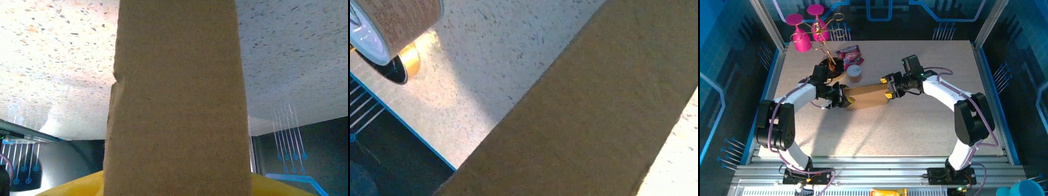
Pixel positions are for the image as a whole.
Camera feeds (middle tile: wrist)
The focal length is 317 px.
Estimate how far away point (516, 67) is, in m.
0.26
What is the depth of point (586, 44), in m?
0.10
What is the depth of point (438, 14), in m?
0.26
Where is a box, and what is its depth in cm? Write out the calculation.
Location: (586, 141)
Opposite edges: (512, 108), (640, 185)
Size in pixels = √((640 − 512)² + (185 − 108)²) = 149 px
Physical size ≈ 3.9 cm
Depth = focal length × physical size / size in pixels = 317 × 3.9 / 149 = 8.3 cm
